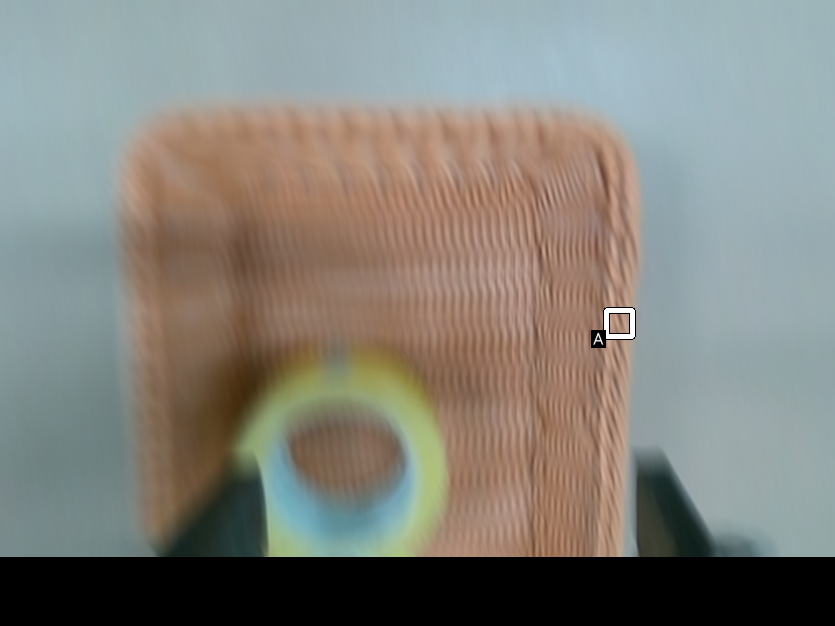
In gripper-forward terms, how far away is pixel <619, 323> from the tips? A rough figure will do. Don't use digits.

One hundred forty-seven millimetres

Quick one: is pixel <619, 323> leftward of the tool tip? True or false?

False

